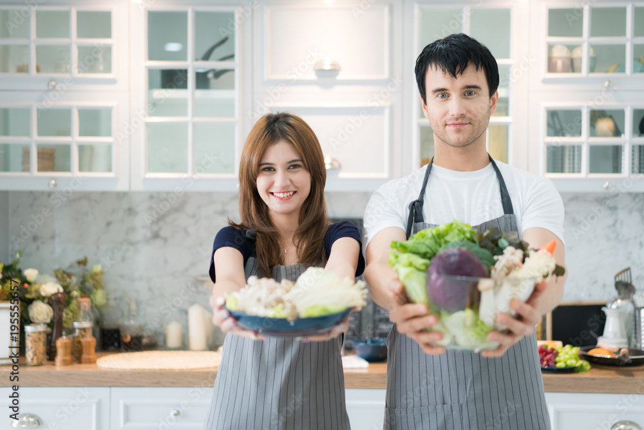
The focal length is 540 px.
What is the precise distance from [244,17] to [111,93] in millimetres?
665

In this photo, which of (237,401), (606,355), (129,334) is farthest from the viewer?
(129,334)

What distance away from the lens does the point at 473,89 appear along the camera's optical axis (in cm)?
130

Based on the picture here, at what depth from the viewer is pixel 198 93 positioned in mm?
2377

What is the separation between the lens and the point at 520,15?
2.29 metres

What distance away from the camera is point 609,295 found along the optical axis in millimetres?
2652

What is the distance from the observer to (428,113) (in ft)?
4.42

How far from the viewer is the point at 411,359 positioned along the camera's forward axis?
1.33 m

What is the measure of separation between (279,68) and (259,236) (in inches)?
44.4

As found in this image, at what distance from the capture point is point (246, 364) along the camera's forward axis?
4.44 feet

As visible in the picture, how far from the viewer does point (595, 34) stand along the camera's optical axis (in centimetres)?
231

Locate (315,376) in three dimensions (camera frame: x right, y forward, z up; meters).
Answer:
(-0.02, 1.34, -0.40)

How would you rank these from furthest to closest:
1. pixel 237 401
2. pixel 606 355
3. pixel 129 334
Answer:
1. pixel 129 334
2. pixel 606 355
3. pixel 237 401

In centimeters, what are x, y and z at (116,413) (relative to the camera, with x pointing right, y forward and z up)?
(-82, 215, -79)

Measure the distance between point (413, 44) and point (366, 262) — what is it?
51.9 inches

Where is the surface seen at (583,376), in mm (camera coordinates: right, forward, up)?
(985, 2049, -607)

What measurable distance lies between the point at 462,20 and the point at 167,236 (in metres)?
1.72

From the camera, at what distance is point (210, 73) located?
237 centimetres

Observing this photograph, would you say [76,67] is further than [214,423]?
Yes

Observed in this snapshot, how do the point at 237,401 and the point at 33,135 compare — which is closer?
the point at 237,401

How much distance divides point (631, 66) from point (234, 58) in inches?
66.2

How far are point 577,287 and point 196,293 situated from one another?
1878 mm

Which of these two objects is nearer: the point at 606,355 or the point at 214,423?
the point at 214,423
